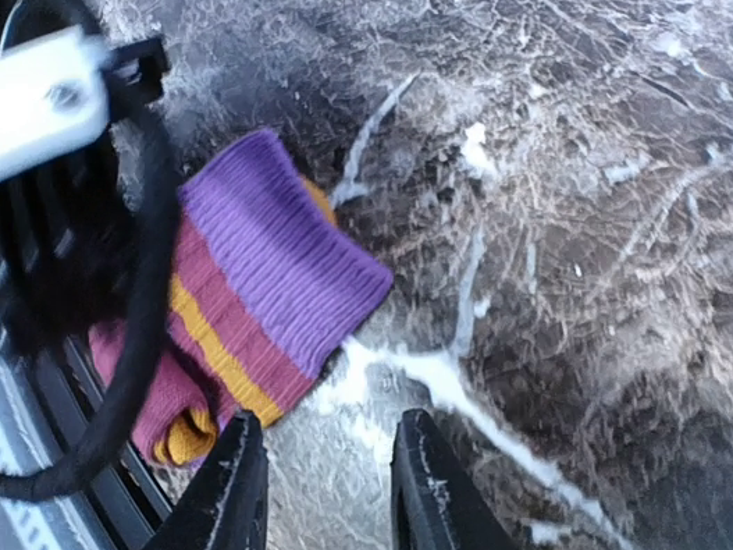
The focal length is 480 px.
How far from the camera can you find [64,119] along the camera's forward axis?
0.205 feet

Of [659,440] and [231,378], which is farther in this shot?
[231,378]

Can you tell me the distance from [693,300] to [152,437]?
0.551 ft

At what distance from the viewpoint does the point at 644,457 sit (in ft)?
0.372

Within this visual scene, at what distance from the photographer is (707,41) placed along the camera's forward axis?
0.120m

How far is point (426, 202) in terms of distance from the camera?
146mm

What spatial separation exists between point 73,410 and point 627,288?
22.9cm

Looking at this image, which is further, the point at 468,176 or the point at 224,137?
the point at 224,137

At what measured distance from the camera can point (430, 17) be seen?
15.5 cm

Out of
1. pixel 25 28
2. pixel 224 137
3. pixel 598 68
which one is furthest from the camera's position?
pixel 224 137

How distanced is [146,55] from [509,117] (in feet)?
0.367

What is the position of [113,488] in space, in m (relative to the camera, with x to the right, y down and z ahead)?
(-0.109, 0.094, 0.174)

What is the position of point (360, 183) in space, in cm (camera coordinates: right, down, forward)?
(-0.2, -3.0, 15.5)

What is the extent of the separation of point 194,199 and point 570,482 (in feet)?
0.485

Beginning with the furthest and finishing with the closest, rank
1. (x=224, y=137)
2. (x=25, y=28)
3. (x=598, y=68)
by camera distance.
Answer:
(x=224, y=137) → (x=598, y=68) → (x=25, y=28)

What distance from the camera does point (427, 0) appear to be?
0.156 metres

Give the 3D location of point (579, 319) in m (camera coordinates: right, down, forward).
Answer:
(0.060, 0.013, 0.126)

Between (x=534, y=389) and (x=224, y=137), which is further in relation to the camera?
(x=224, y=137)

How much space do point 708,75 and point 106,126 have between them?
0.167 meters

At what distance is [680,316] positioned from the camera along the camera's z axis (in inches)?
4.55

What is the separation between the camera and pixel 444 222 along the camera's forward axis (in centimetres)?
14.3

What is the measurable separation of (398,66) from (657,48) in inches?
3.57

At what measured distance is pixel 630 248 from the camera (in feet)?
0.405
